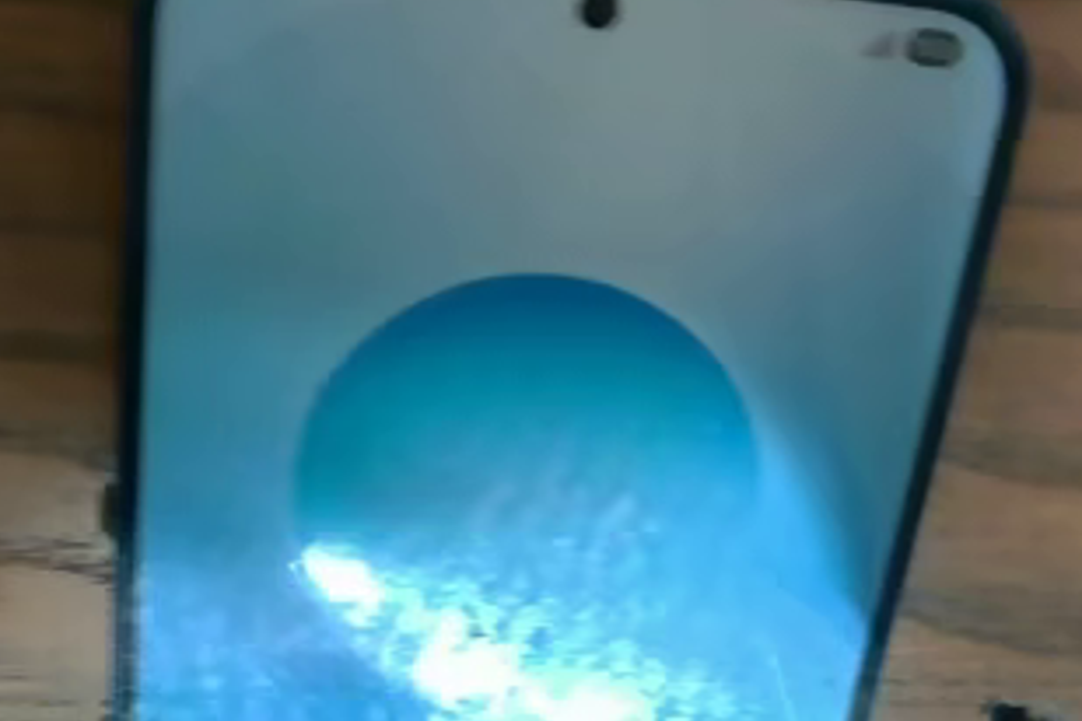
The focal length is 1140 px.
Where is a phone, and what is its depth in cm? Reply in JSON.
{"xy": [569, 187], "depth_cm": 10.1}
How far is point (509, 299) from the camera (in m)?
0.10
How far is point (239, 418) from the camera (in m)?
0.11
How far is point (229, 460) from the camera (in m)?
0.11
